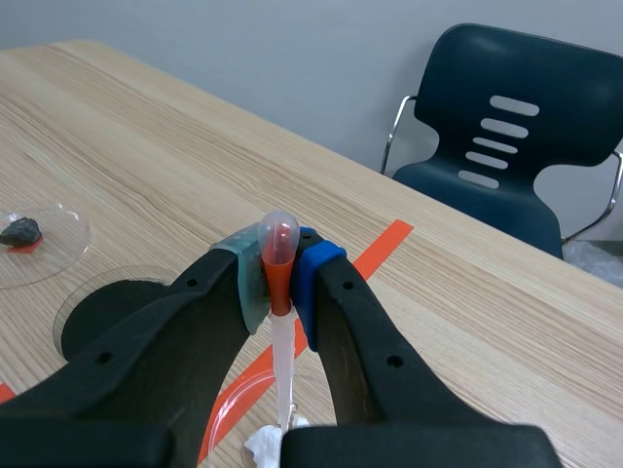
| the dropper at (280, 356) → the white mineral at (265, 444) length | 11 cm. |
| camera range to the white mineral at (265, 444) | 21 cm. |
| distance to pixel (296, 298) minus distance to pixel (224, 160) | -33 cm. |
